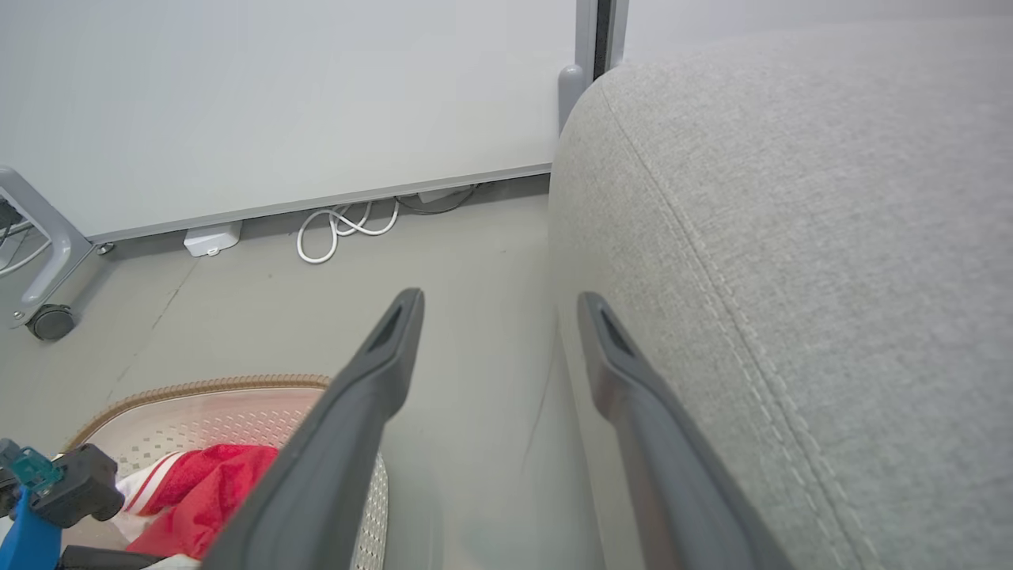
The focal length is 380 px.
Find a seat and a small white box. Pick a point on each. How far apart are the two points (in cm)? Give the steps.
Seat: pixel (791, 237), depth ≈ 14.5 cm
Small white box: pixel (210, 237), depth ≈ 72.7 cm
Difference in the image plane ≈ 67.7 cm
Depth difference = 72.7 − 14.5 = 58.2 cm
Straight-line distance = √(difference in the image plane² + depth difference²) = √(67.7² + 58.2²) = 89.3 cm
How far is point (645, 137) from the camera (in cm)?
23.0
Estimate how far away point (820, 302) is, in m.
0.127
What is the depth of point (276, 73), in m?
0.534
